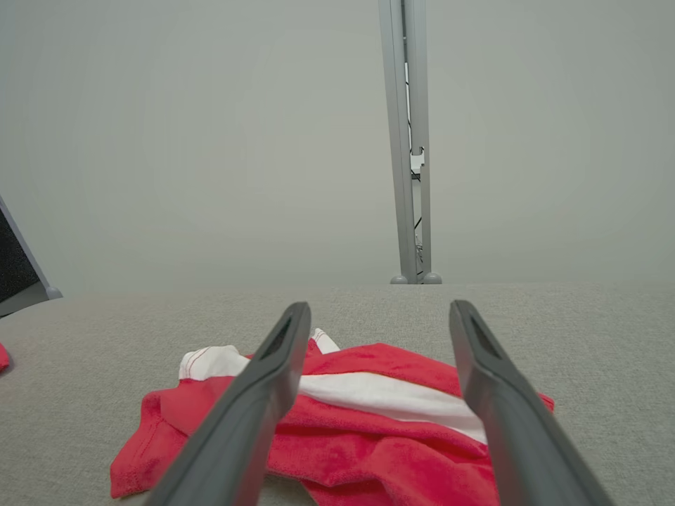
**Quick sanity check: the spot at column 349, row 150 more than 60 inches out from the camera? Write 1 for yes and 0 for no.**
0

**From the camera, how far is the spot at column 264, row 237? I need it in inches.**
31.6

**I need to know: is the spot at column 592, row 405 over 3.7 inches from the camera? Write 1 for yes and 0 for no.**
1

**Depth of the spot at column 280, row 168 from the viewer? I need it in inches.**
28.8

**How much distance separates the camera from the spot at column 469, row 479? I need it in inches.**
5.9

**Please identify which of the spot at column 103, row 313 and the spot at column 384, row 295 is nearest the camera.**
spot at column 384, row 295

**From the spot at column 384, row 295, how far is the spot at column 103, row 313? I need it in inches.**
15.4

